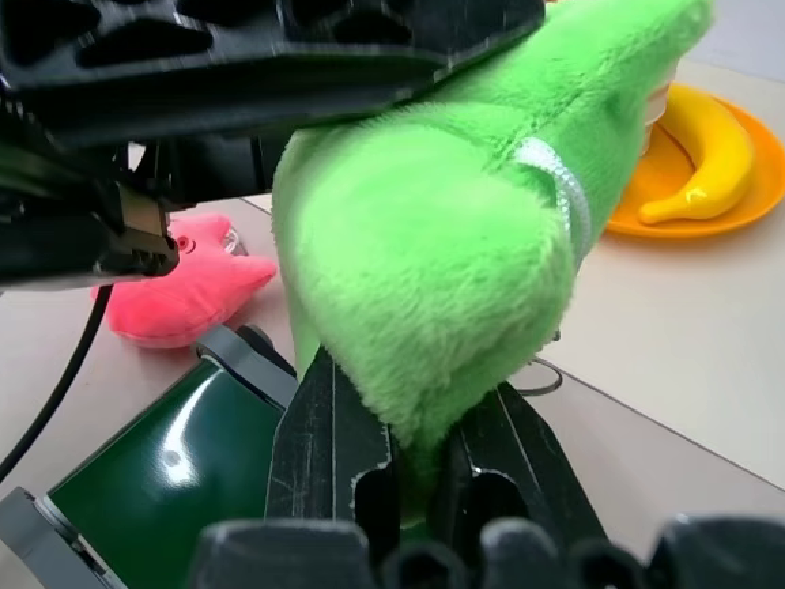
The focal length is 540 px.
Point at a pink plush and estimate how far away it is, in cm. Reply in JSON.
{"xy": [163, 312], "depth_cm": 28.7}
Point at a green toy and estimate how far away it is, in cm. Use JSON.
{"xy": [438, 221], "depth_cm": 6.2}
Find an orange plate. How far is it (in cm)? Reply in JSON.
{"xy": [665, 169], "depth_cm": 39.5}
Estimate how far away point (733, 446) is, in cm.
26.6
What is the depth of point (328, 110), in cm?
7.3
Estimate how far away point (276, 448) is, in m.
0.064
